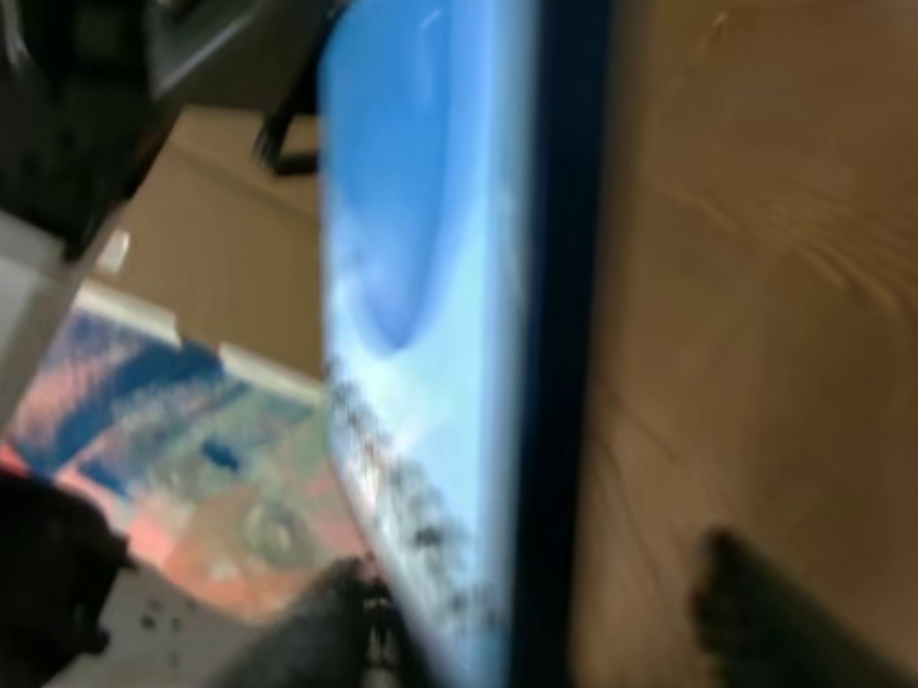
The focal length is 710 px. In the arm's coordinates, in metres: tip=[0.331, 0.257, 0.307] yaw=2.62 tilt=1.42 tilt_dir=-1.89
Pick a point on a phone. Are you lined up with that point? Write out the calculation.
Phone: at (437, 446)
Spot straight below the gripper: (512, 605)
Offset right in the image ≈ 0.026 m, ignoring height (the point only appears left of the landing spot because of the viewpoint)
Offset up in the image ≈ -0.006 m, ignoring height (the point only appears above the landing spot because of the viewpoint)
Image right, in the arm's axes = (cos(yaw), sin(yaw)) = (cos(2.62), sin(2.62)) = (-0.867, 0.498)
Image up, in the arm's axes = (-sin(yaw), cos(yaw)) = (-0.498, -0.867)
Move = offset right * image right + offset up * image up = 0.026 * (-0.867, 0.498) + (-0.006) * (-0.498, -0.867) = (-0.020, 0.018) m
New position = tip + move = (0.331, 0.257) + (-0.020, 0.018) = (0.311, 0.275) m
Length of the move = sqrt((-0.020)^2 + 0.018^2) = 0.027 m
Lined up (within 0.02 m)? 0.027 >= 0.02, so no
